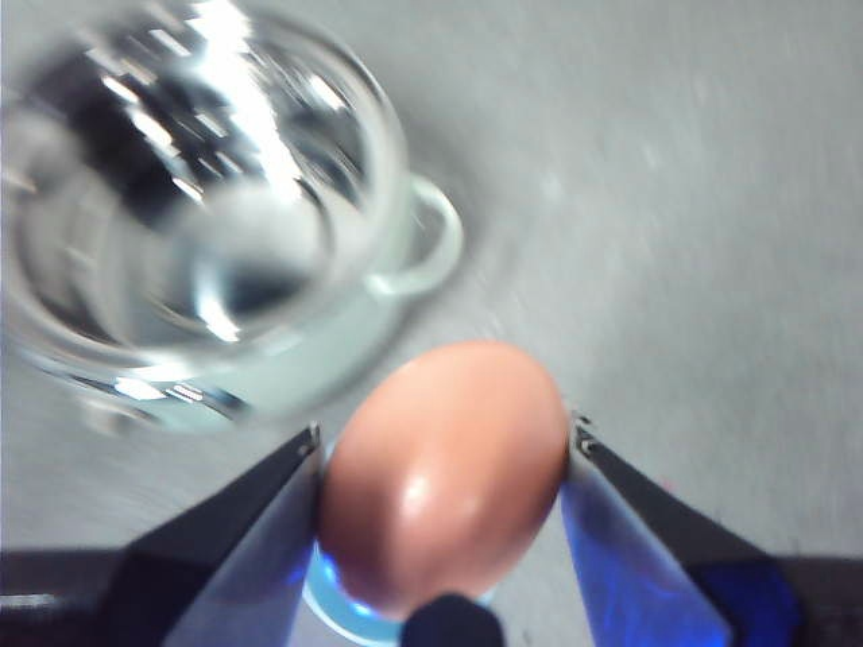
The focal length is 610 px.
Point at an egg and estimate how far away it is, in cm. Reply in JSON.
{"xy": [448, 465], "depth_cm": 10.3}
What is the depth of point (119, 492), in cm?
40.3
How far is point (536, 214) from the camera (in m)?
0.477
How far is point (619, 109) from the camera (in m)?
0.510
